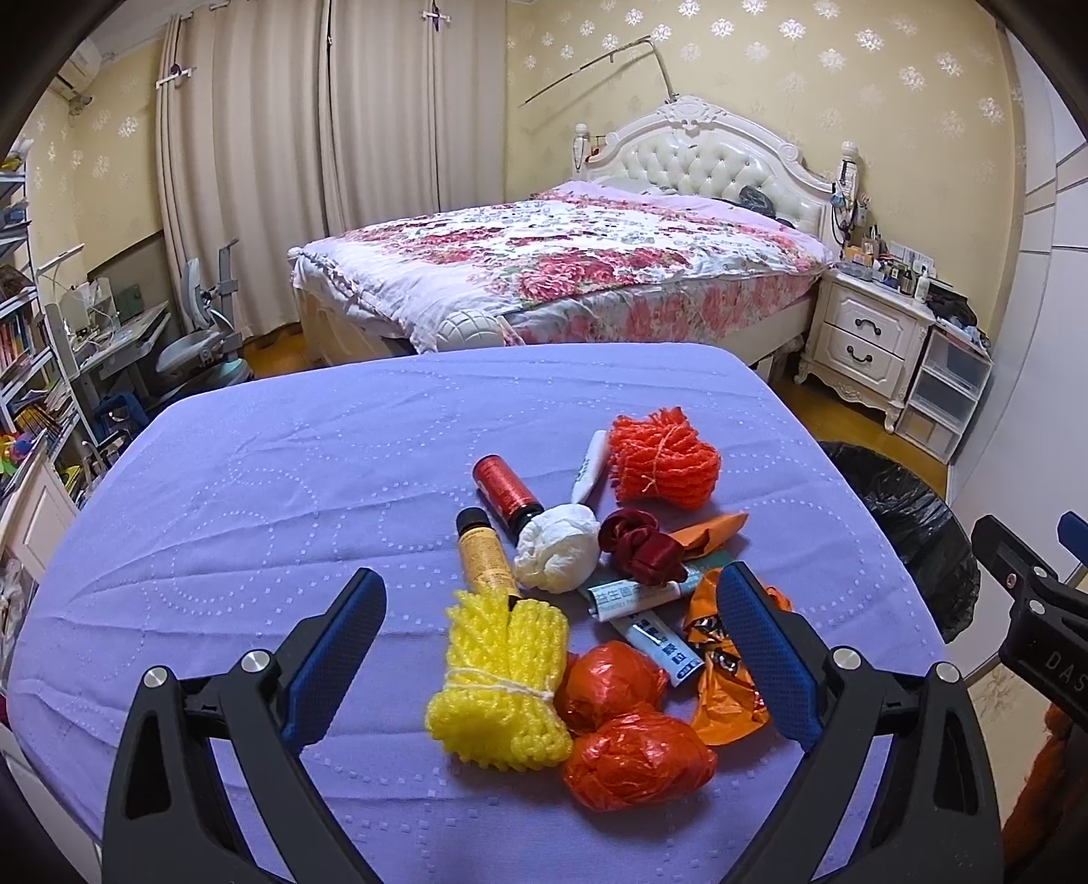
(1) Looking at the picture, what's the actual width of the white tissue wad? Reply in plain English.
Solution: Just about 0.040 meters.
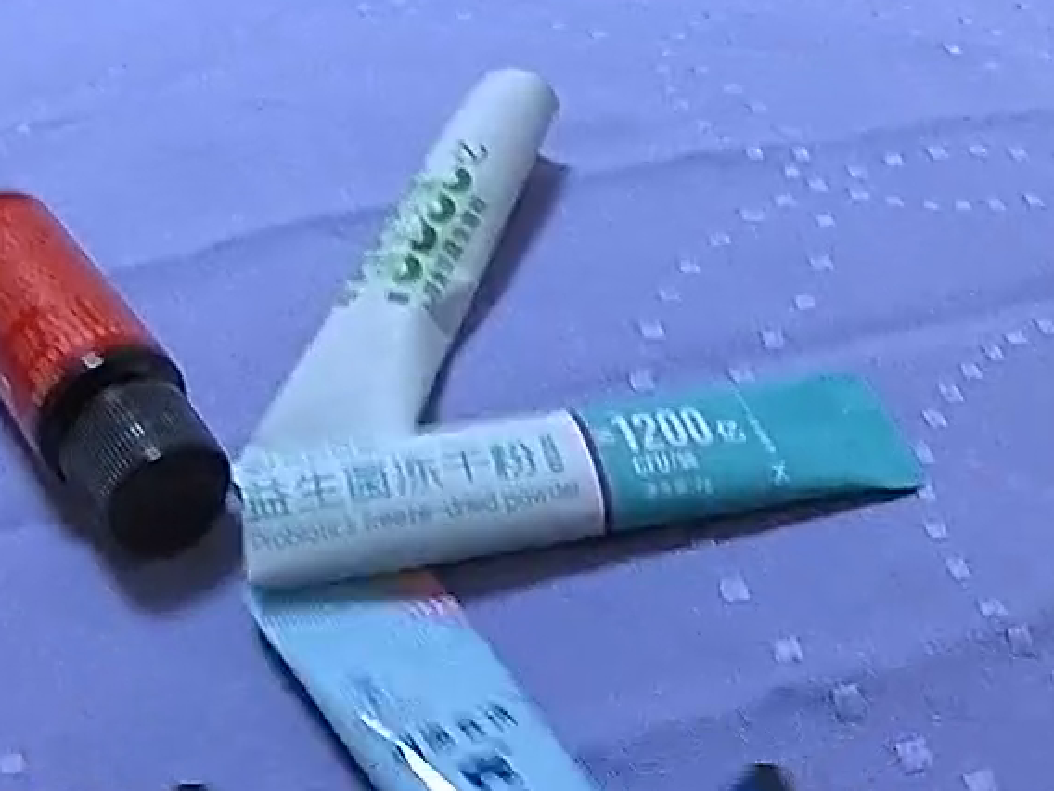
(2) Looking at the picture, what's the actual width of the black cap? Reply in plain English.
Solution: Just about 0.019 meters.
